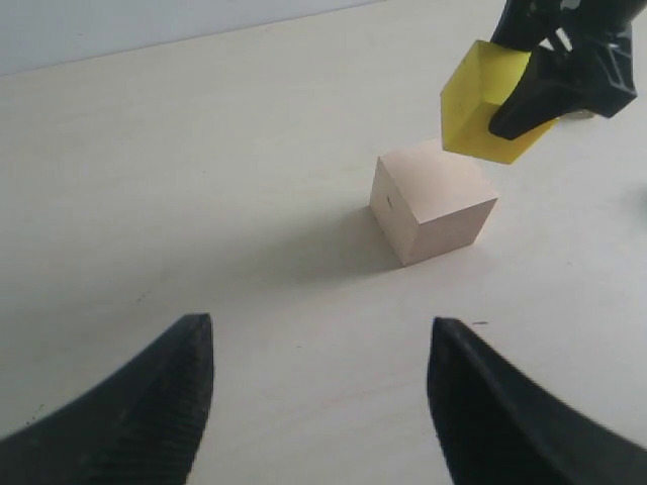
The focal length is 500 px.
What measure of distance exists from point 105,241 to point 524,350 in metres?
0.397

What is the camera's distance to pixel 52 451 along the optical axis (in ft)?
0.209

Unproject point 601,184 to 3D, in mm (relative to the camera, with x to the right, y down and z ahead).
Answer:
(300, -38, 539)

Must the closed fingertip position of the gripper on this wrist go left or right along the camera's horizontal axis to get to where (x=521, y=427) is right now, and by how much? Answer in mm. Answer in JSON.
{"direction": "right", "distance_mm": 28}

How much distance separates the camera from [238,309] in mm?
447

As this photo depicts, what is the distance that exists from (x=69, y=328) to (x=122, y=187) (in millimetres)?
155

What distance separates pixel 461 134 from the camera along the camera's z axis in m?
0.350

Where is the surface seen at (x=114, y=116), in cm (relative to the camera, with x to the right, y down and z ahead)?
(-23.7, -11.9, 57.6)

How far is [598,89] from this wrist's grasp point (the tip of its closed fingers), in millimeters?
234

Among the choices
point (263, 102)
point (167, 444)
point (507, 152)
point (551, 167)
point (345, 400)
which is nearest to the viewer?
point (167, 444)

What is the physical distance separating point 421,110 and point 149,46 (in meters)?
0.357

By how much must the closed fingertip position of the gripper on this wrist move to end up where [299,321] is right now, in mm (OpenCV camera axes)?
(-21, 58, 322)

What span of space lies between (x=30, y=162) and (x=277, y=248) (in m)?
0.286

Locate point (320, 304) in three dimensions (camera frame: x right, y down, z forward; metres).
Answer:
(0.000, 0.077, 0.451)

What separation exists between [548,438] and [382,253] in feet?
1.358

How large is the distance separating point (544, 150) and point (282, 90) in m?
0.312

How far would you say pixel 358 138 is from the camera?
1.863 feet

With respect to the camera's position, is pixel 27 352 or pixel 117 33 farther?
pixel 117 33

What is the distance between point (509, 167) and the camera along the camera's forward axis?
0.550 metres

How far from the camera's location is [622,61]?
26.9cm

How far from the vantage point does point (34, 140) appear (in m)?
0.553

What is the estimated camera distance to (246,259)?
18.74 inches

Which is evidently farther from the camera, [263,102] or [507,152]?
[263,102]

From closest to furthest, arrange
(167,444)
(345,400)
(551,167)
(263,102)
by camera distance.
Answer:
1. (167,444)
2. (345,400)
3. (551,167)
4. (263,102)

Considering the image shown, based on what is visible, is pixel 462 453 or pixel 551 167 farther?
pixel 551 167

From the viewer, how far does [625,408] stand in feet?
1.338

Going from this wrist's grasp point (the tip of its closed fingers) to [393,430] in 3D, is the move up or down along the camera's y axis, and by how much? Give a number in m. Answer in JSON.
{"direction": "down", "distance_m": 0.134}
